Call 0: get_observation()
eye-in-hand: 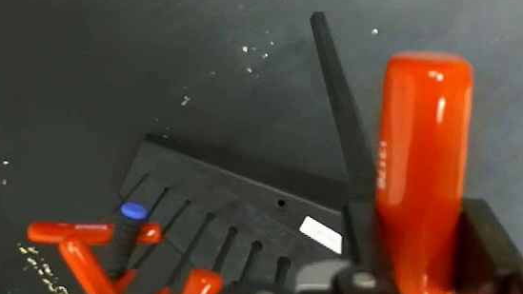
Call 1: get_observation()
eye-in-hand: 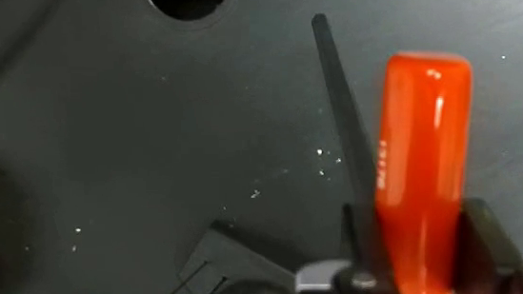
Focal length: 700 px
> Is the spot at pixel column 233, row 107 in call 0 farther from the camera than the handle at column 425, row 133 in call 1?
Yes
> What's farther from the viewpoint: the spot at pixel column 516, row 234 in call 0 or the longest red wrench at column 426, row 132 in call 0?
The spot at pixel column 516, row 234 in call 0
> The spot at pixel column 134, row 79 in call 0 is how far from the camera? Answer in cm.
54.8 cm
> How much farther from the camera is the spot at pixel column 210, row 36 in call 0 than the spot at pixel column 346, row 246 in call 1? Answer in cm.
38.3 cm
